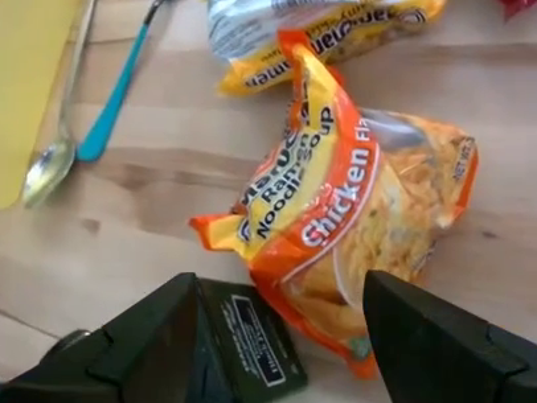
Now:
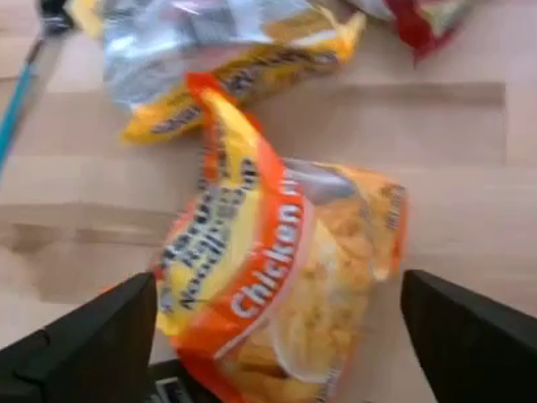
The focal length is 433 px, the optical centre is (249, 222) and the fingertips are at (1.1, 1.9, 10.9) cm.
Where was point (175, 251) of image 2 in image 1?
[257, 189]
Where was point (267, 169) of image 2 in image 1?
[344, 117]
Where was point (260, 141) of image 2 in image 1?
[340, 91]
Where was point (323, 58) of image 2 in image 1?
[412, 17]
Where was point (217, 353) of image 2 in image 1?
[285, 277]
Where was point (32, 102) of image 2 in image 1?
[146, 59]
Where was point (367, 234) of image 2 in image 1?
[433, 182]
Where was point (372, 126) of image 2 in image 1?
[459, 84]
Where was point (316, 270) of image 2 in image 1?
[380, 209]
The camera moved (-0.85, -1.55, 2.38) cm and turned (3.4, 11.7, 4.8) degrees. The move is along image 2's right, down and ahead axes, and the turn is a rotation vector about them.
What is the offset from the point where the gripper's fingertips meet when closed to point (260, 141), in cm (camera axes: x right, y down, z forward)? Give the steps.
Same point in image 1: (340, 91)
Lens distortion: small
With the camera's turn undone = (340, 91) rotated by (-3.4, -11.7, -4.8) degrees = (240, 118)
Shift in y = 118 - 141 = -23 px
Pixels from centre = 118 - 222 = -104 px
Depth = (focal length · move down - pixels from centre · move ahead) / shift = (433 · (-1.55) - (-104) · 2.38) / (-23) = (-671.15 - (-247.52)) / (-23) = -423.63 / (-23) = 18.4 cm
Right of the camera = (x - centre x) · depth / focal length = (260 - 249) · 18.4 / 433 = 0.5 cm
Down from the camera = (y - centre y) · depth / focal length = (141 - 222) · 18.4 / 433 = -3.4 cm
From the fingertips = (right, down, depth) - fingertips = (0.5, -3.4, 18.4) - (1.1, 1.9, 10.9) = (-0.6, -5.3, 7.5) cm
Between the fingers? no
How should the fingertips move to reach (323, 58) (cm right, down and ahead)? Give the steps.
Same point in image 1: (412, 17)
Lens distortion: small
With the camera's turn undone = (412, 17) rotated by (-3.4, -11.7, -4.8) degrees = (299, 48)
Shift in x = 299 - 323 = -24 px
Pixels from centre = 299 - 249 = 50 px
Depth = (focal length · move right - pixels from centre · move ahead) / shift = (433 · (-0.85) - 50 · 2.38) / (-24) = (-368.05 - 119) / (-24) = -487.05 / (-24) = 20.3 cm
Right of the camera = (x - centre x) · depth / focal length = (323 - 249) · 20.3 / 433 = 3.5 cm
Down from the camera = (y - centre y) · depth / focal length = (58 - 222) · 20.3 / 433 = -7.7 cm
From the fingertips = (right, down, depth) - fingertips = (3.5, -7.7, 20.3) - (1.1, 1.9, 10.9) = (2.4, -9.6, 9.4) cm
Between the fingers? no
